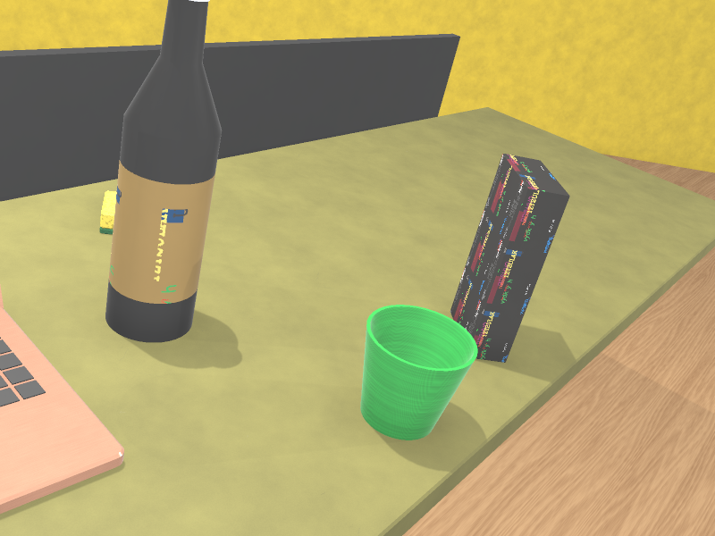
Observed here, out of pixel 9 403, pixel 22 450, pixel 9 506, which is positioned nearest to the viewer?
pixel 9 506

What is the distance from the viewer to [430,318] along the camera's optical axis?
2.170ft

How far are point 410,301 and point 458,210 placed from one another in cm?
30.1

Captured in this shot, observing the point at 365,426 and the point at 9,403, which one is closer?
the point at 9,403

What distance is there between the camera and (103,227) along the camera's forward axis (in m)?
0.809

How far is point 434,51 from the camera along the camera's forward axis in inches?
63.62

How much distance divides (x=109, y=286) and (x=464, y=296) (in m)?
0.349

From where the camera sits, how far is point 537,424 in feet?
6.039

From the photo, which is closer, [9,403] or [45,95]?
[9,403]

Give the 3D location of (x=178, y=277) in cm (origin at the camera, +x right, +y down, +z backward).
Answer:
(-14.9, 0.8, -64.6)

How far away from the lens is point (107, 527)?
49.1 cm

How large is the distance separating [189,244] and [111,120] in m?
0.478

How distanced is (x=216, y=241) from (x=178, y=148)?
0.905 feet

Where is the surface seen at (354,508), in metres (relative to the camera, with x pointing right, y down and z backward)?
(-0.002, 0.171, -0.553)

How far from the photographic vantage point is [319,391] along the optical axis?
2.172 feet

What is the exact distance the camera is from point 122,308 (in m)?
0.656

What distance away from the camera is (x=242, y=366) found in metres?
0.668
